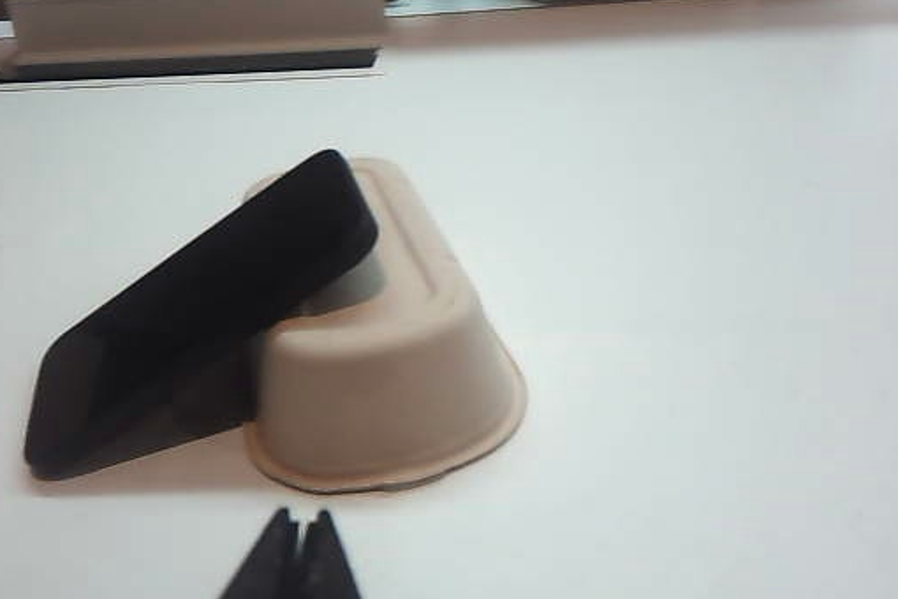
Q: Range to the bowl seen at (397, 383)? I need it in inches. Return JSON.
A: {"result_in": 11.3}
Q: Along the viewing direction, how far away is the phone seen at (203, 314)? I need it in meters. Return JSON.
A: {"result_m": 0.311}
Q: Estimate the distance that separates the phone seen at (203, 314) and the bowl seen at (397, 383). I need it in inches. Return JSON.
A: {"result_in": 3.2}
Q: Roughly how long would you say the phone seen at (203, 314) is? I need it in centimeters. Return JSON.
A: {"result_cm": 16.1}
